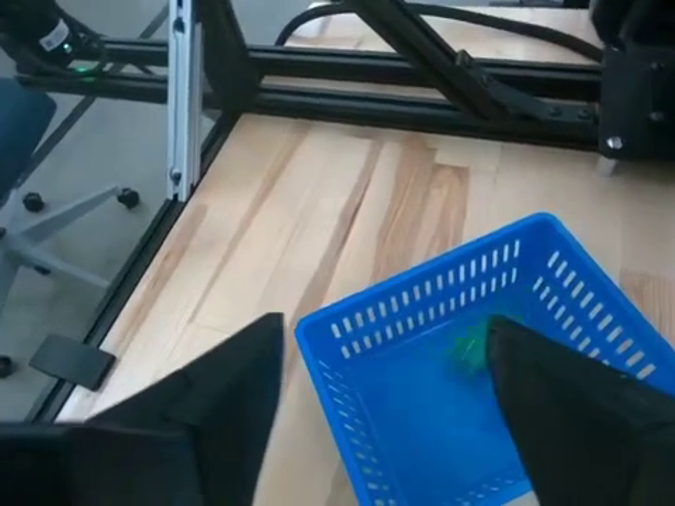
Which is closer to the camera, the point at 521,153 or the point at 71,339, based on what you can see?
the point at 71,339

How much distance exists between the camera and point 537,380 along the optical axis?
8.1 cm

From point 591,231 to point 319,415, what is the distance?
0.689ft

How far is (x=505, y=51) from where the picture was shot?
401mm

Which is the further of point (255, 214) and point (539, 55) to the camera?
point (539, 55)

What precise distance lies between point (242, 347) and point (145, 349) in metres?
0.256

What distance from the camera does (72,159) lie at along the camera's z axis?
5.627 ft

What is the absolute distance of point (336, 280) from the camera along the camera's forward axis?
312 mm

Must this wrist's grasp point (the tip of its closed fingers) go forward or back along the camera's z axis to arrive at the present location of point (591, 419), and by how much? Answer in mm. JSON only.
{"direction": "back", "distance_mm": 42}

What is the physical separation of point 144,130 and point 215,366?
1855 mm

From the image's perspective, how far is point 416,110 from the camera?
14.32 inches

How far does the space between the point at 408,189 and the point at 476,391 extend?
156 millimetres

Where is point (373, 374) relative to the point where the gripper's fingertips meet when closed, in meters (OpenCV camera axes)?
(0.009, 0.053, 0.161)

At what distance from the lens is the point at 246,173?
15.09 inches

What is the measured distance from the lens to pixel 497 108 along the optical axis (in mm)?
331

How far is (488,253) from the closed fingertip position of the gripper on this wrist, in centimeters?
15.8

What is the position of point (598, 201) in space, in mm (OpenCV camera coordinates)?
(178, -35, 307)

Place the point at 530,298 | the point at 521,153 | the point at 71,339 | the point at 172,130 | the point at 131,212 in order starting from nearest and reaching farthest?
the point at 530,298 < the point at 71,339 < the point at 521,153 < the point at 172,130 < the point at 131,212

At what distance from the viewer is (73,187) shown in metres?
1.623

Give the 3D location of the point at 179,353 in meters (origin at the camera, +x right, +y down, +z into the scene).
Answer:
(-0.105, 0.067, 0.304)

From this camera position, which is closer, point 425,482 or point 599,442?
point 599,442

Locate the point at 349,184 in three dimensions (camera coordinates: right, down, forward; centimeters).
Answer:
(1.0, -5.3, 35.6)

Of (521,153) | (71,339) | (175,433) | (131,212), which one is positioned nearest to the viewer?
(175,433)

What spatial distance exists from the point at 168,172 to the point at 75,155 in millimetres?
1612

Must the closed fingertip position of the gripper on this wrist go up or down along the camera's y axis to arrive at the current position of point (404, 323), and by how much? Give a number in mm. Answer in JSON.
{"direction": "down", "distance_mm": 22}

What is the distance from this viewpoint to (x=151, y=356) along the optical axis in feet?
1.006

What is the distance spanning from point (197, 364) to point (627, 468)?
66 millimetres
